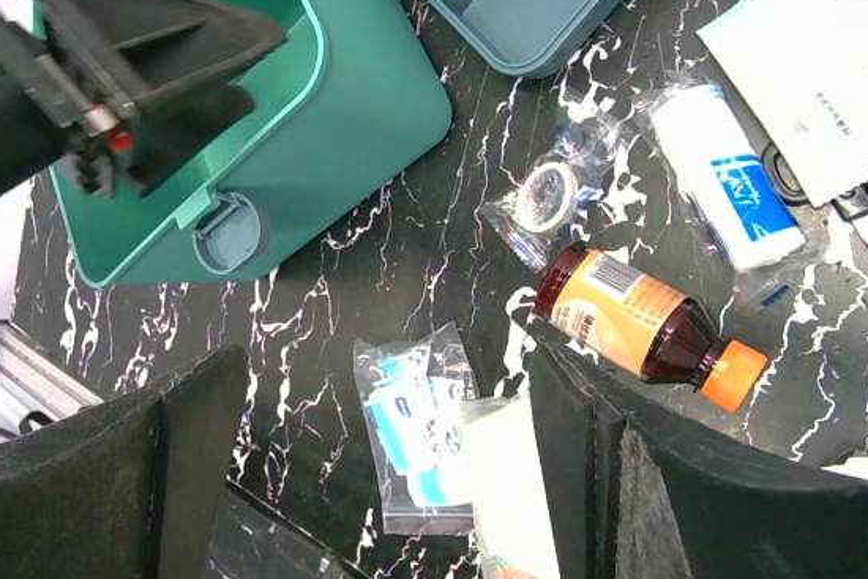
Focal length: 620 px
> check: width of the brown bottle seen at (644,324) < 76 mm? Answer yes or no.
yes
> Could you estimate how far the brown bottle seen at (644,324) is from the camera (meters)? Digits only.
0.268
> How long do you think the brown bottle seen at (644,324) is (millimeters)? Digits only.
98
